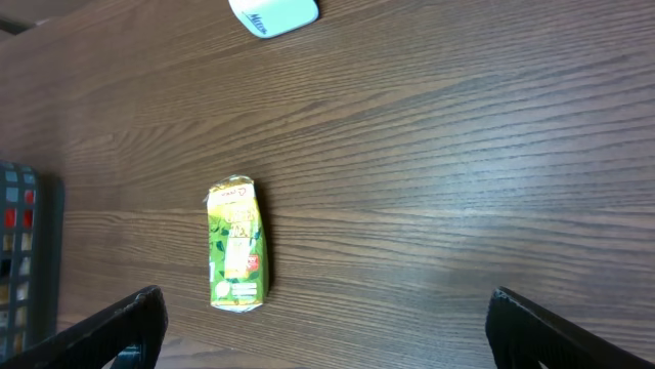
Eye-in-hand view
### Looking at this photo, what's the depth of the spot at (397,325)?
The camera is 308 mm from the spot at (397,325).

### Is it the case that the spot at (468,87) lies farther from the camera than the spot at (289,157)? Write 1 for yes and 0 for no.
0

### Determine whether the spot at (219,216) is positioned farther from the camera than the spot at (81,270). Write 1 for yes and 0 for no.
0

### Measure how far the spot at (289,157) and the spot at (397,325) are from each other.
They're about 207 mm apart.

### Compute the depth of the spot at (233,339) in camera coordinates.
That's 385 mm.

